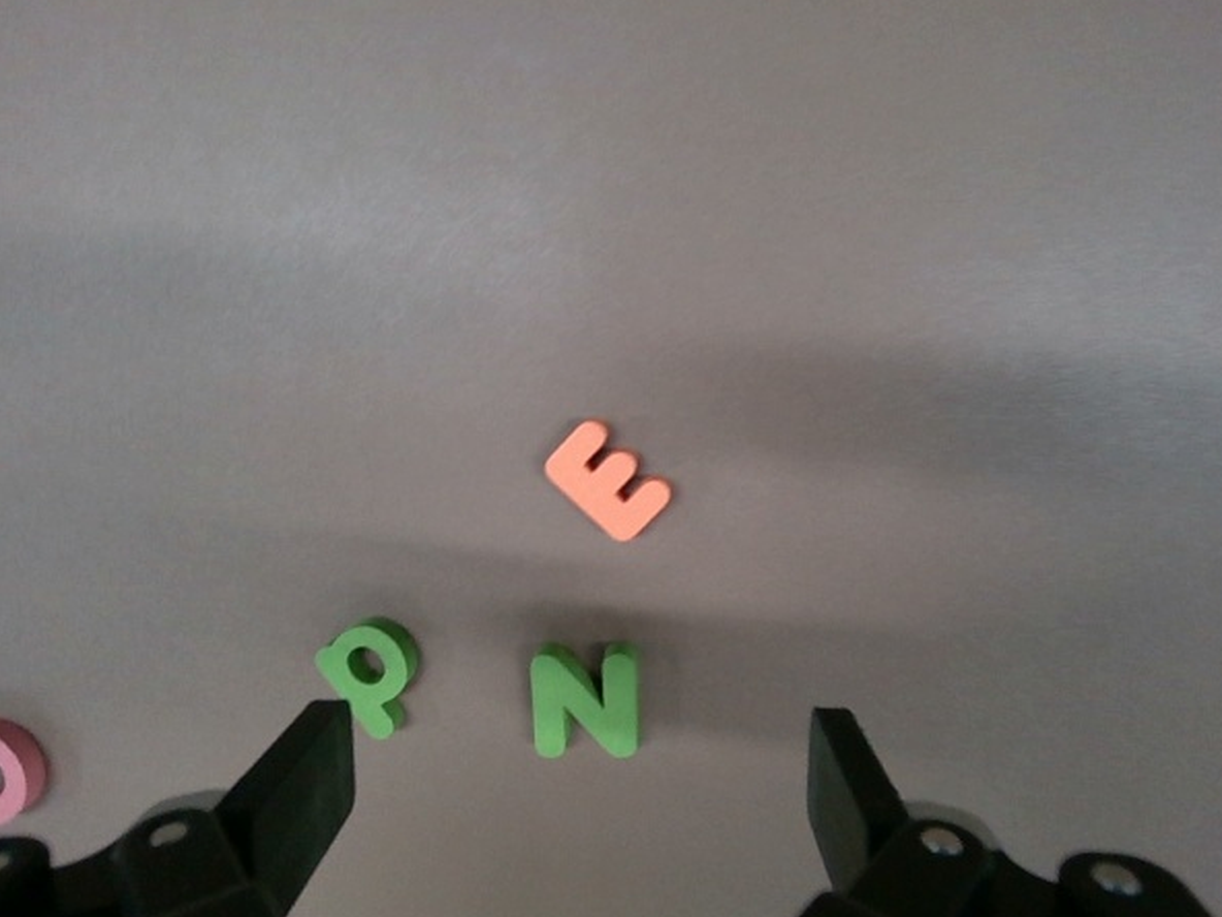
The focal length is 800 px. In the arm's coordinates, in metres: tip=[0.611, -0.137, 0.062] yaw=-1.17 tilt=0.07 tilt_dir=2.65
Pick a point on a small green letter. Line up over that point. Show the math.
Small green letter: pixel (564, 688)
Where the gripper would land: (608, 629)
Offset right in the image ≈ -0.013 m
Offset up in the image ≈ -0.014 m
Image right, in the arm's axes = (cos(yaw), sin(yaw)) = (cos(-1.17), sin(-1.17)) = (0.390, -0.921)
Image up, in the arm's axes = (-sin(yaw), cos(yaw)) = (0.921, 0.390)
Move = offset right * image right + offset up * image up = -0.013 * (0.390, -0.921) + (-0.014) * (0.921, 0.390) = (-0.018, 0.007) m
Target = tip + move = (0.611, -0.137) + (-0.018, 0.007) = (0.593, -0.130) m
Distance to move = sqrt((-0.018)^2 + 0.007^2) = 0.019 m
Lined up before the move (within 0.02 m)? 0.019 < 0.02, so yes
